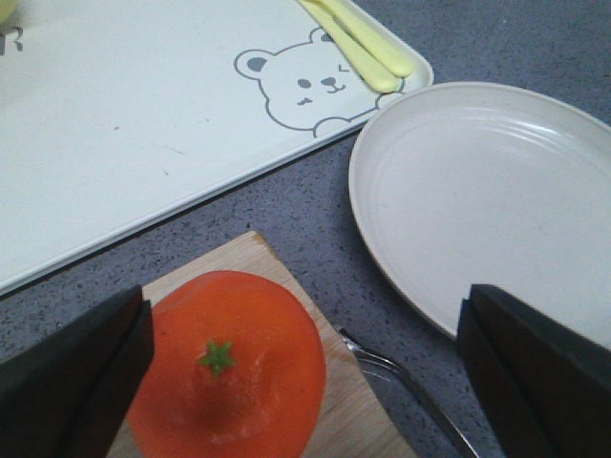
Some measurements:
what is distance of pixel (513, 205) to the camera 28.6 cm.
Estimate, in the real 3D scene, the distance from pixel (272, 315) to pixel (448, 327). 8.8 cm.
How much distance separates the camera from pixel (448, 327)? 20.4 cm.
distance from camera to pixel (382, 259)? 22.2 cm.
How far does pixel (318, 165) lie from the point of view of this shot? 29.3 cm.
Which sits closer to the camera, pixel (99, 206) or pixel (272, 315), in this frame? Pixel (272, 315).
depth from camera for pixel (474, 22) 41.6 cm.
